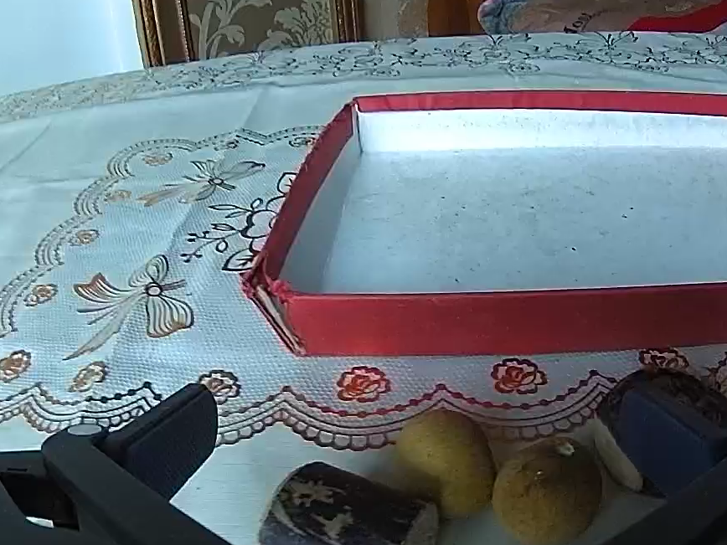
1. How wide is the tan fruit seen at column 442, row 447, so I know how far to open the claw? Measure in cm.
I'd say 2 cm.
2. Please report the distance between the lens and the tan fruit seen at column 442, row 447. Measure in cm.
About 16 cm from the camera.
